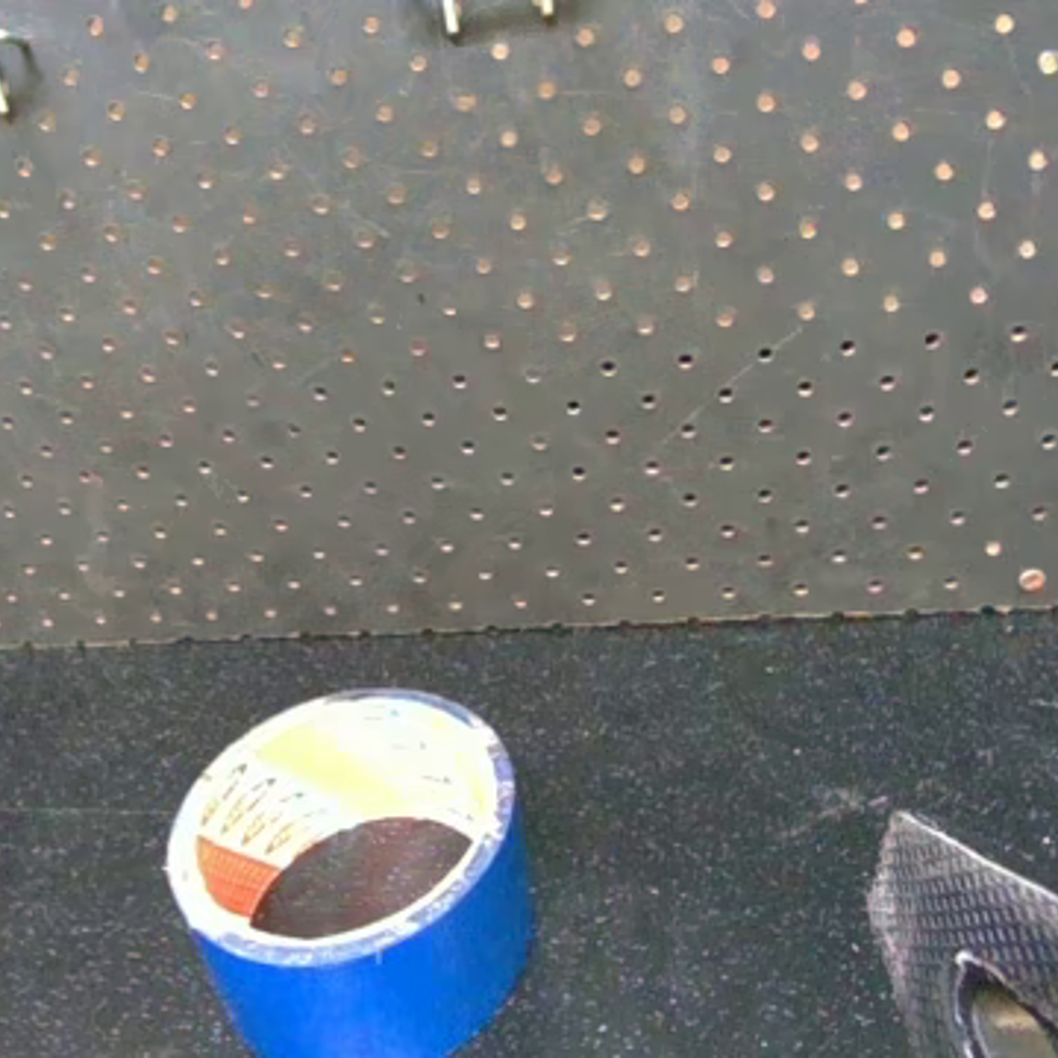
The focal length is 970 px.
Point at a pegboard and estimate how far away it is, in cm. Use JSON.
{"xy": [721, 310], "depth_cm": 31.1}
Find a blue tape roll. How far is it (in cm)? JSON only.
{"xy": [389, 988], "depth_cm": 21.2}
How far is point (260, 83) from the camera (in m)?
0.30
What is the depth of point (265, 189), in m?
0.32
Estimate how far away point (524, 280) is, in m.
0.32
